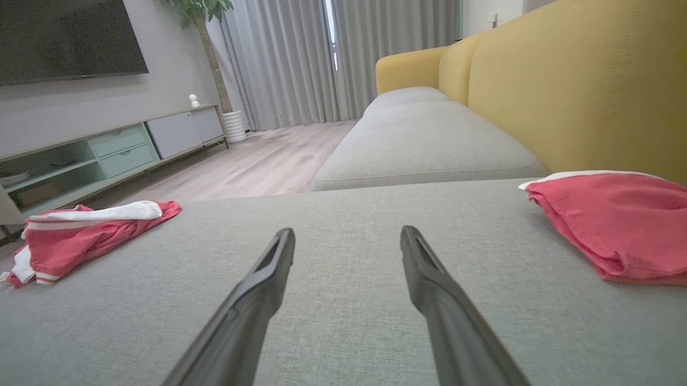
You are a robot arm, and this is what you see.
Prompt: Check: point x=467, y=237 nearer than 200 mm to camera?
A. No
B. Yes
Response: A. No

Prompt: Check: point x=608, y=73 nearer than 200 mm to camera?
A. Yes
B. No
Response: B. No

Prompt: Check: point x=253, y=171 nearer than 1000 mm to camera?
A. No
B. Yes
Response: A. No

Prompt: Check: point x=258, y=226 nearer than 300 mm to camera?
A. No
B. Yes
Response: A. No

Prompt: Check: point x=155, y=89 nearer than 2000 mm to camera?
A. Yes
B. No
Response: B. No

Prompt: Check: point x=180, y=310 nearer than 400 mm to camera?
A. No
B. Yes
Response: B. Yes

